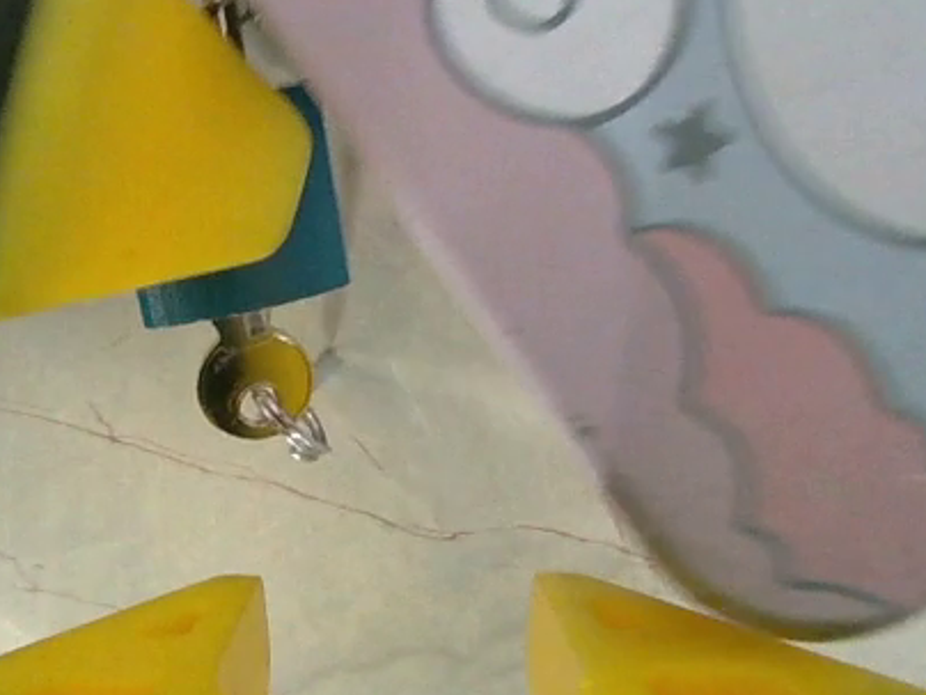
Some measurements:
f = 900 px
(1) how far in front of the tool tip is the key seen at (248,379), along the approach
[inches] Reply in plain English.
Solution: 1 inch more.
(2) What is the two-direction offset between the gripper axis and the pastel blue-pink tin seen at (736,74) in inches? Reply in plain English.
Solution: Jog 1 inch right and 2 inches up.
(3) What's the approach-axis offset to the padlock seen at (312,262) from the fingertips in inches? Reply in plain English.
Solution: About 1 inch along the axis.
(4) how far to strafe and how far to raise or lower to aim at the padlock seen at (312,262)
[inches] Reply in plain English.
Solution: Go 0 inches left and 1 inch up.
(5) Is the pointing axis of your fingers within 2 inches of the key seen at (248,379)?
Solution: Yes
